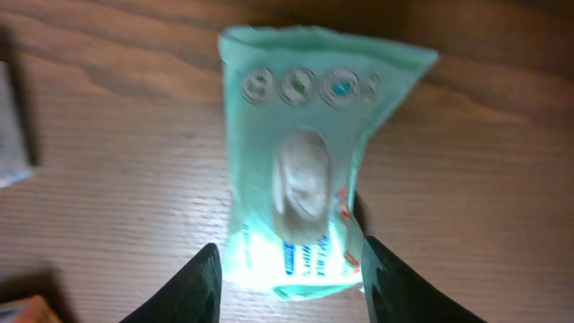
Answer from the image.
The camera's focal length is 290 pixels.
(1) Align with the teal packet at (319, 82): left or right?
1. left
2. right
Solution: 2
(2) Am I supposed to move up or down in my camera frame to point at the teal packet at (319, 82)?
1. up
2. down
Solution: 1
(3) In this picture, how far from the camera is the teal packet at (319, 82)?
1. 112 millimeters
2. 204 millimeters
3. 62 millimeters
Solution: 1
